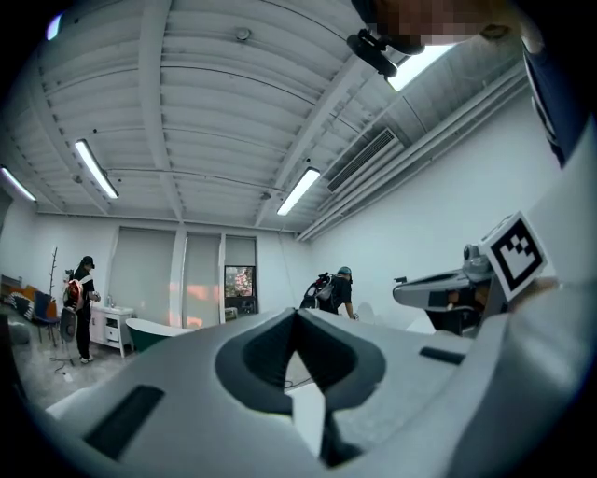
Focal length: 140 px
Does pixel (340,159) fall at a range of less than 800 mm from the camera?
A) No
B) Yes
A
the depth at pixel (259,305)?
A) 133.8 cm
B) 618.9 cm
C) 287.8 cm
C
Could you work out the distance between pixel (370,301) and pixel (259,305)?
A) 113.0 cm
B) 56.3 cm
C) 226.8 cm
C
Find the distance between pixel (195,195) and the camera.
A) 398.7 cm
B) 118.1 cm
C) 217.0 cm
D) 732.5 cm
C
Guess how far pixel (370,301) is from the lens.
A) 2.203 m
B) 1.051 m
A
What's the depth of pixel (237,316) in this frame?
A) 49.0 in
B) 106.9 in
B
